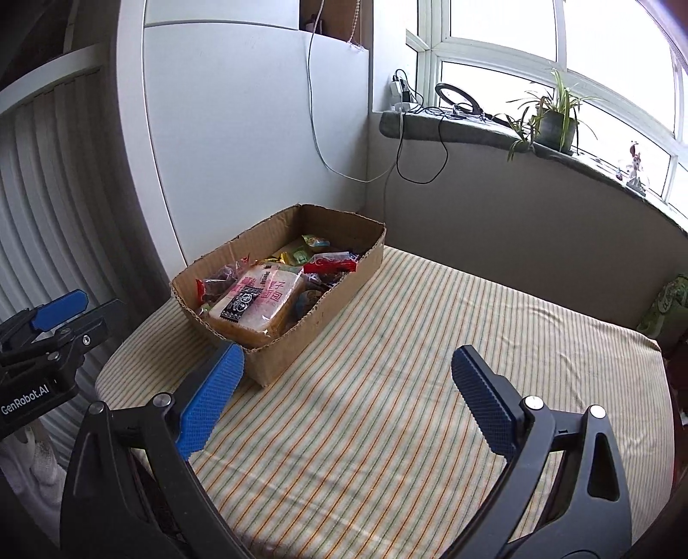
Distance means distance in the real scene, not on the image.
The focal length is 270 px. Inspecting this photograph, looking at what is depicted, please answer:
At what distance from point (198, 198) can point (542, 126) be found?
0.78 m

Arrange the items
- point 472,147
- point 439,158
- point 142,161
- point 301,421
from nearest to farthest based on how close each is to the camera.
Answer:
point 301,421 → point 142,161 → point 472,147 → point 439,158

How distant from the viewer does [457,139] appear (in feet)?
1.96

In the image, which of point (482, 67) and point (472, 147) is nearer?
point (472, 147)

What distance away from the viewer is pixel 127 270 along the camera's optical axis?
356 millimetres

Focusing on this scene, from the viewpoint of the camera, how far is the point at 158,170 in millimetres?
262

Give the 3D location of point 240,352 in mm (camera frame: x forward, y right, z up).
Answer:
(104, -45, -35)

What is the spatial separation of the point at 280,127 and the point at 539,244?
714 millimetres

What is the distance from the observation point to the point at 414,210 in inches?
29.98

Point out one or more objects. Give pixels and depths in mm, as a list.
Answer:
- snack-filled box (317, 316): 257 mm

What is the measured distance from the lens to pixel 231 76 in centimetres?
29.0

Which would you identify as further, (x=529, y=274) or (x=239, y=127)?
(x=529, y=274)

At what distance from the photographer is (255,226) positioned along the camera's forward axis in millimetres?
368

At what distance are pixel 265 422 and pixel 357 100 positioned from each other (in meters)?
0.73

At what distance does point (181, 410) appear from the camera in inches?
2.39

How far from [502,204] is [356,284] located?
539mm

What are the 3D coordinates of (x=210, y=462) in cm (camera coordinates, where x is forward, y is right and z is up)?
(16.3, -11.8, -16.7)

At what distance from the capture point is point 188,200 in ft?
1.05
